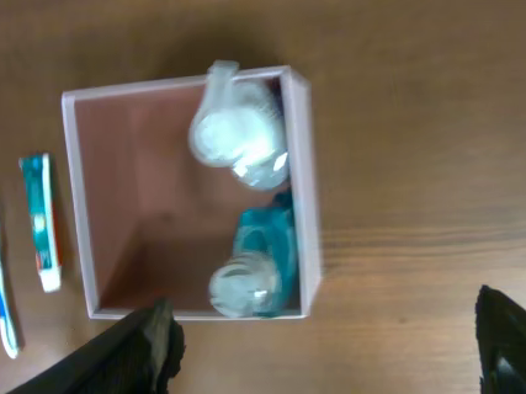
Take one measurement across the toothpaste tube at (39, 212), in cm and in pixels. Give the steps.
Actual size ≈ 14.8 cm
Edge pixels: (34, 156), (48, 290)
Apparent size = √((48 − 34)² + (290 − 156)²) = 135 px
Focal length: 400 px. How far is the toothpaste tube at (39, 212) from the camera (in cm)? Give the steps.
Distance from the camera = focal length × actual size ÷ apparent size = 400 × 14.8 ÷ 135 = 43.9 cm
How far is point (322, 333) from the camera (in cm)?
40.4
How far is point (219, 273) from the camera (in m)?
0.23
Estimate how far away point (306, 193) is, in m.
0.36
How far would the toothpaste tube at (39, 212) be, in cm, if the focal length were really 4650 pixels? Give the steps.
Distance from the camera = focal length × actual size ÷ apparent size = 4650 × 14.8 ÷ 135 = 509.8 cm
